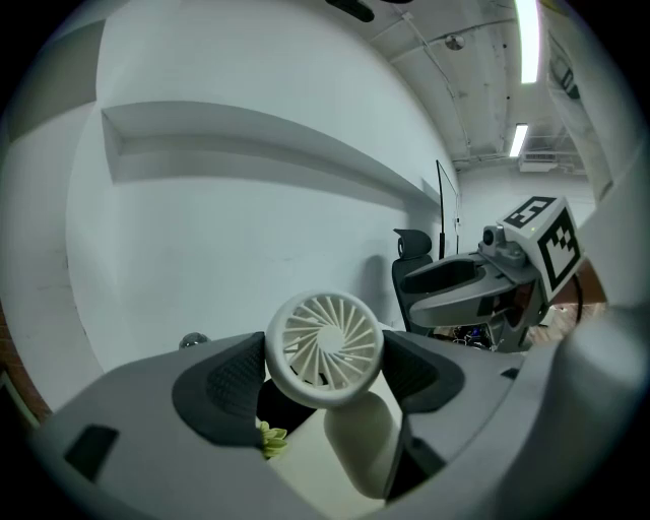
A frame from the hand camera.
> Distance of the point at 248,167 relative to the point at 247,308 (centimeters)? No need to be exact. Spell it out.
forty-eight centimetres
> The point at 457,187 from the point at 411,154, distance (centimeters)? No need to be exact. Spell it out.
three hundred sixty-seven centimetres
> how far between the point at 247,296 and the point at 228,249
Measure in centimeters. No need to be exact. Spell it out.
seventeen centimetres
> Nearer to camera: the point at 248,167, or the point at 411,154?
the point at 248,167
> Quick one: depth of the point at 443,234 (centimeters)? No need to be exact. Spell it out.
ninety-three centimetres
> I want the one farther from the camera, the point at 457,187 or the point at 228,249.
the point at 457,187
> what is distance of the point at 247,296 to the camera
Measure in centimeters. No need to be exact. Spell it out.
forty-eight centimetres
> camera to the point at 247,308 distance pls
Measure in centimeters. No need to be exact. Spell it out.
forty-eight centimetres
